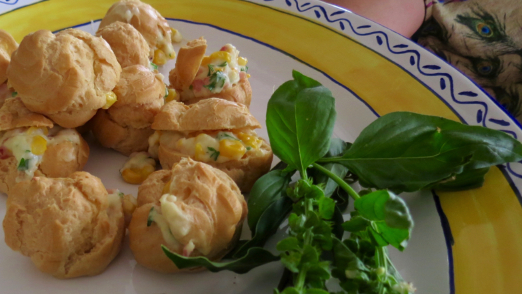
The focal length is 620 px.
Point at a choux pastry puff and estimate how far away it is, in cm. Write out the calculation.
Pixel: (65, 224)
Opposite edges: (6, 212), (123, 236)
Apparent size = sqrt((123 - 6)^2 + (236 - 212)^2) = 119 px
Actual size ≈ 4.5 cm
Depth = focal length * actual size / apparent size = 620 * 4.5 / 119 = 23.4 cm
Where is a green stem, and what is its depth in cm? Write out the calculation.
Pixel: (337, 180)
Opposite edges: (315, 163), (359, 196)
Apparent size = sqrt((359 - 315)^2 + (196 - 163)^2) = 55 px
Actual size ≈ 2.0 cm
Depth = focal length * actual size / apparent size = 620 * 2.0 / 55 = 22.5 cm
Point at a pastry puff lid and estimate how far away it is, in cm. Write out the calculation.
Pixel: (204, 116)
Opposite edges: (155, 117), (253, 116)
Apparent size = sqrt((253 - 155)^2 + (117 - 116)^2) = 98 px
Actual size ≈ 4.0 cm
Depth = focal length * actual size / apparent size = 620 * 4.0 / 98 = 25.3 cm
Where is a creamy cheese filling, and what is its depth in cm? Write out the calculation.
Pixel: (211, 144)
Opposite edges: (151, 143), (263, 148)
Apparent size = sqrt((263 - 151)^2 + (148 - 143)^2) = 112 px
Actual size ≈ 4.6 cm
Depth = focal length * actual size / apparent size = 620 * 4.6 / 112 = 25.5 cm
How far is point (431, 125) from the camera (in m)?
0.235
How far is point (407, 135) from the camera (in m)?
0.236
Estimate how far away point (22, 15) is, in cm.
34.9
